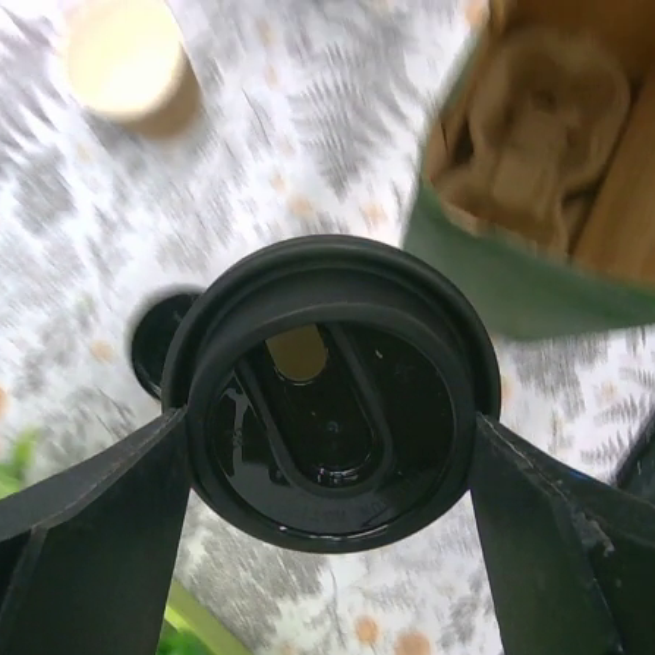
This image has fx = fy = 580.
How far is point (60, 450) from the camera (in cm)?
47.6
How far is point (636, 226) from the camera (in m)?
0.30
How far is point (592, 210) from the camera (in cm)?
40.5
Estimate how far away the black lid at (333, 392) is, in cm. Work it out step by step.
Physical span ≈ 8.0 cm
Edges: (189, 465), (480, 320)
Span in pixels = √((480 − 189)² + (465 − 320)²) = 325 px
Distance = focal length × physical span / span in pixels = 580 × 8.0 / 325 = 14.3 cm
